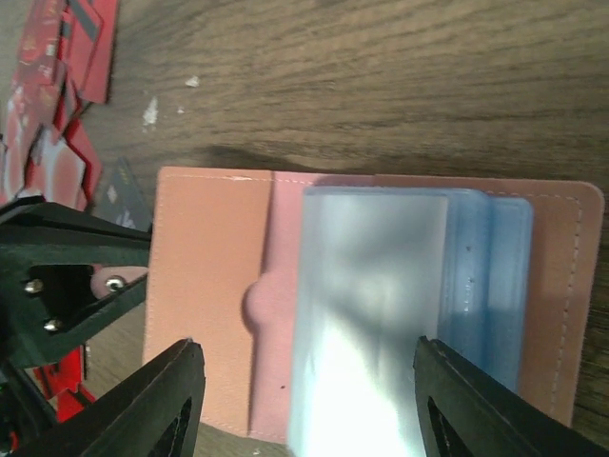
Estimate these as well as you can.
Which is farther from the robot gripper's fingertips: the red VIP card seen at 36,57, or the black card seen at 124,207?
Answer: the red VIP card
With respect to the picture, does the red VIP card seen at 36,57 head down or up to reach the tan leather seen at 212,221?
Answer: down
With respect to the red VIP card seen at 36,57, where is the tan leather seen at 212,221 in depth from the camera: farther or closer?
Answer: closer
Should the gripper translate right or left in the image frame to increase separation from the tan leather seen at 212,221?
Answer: right
